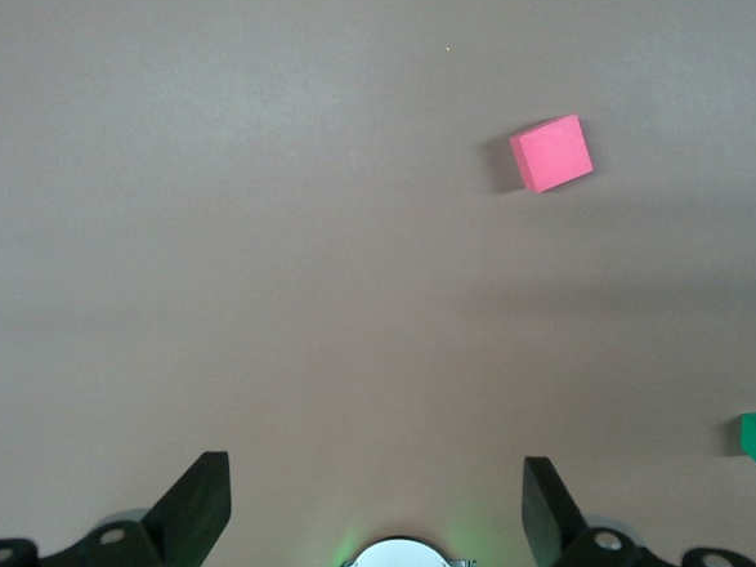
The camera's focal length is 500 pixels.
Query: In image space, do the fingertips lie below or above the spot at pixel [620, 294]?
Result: below
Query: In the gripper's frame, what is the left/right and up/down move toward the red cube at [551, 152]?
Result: right 0.152 meters and up 0.174 meters
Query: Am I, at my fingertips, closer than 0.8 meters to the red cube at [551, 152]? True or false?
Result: true
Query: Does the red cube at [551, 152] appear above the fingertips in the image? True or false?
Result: true
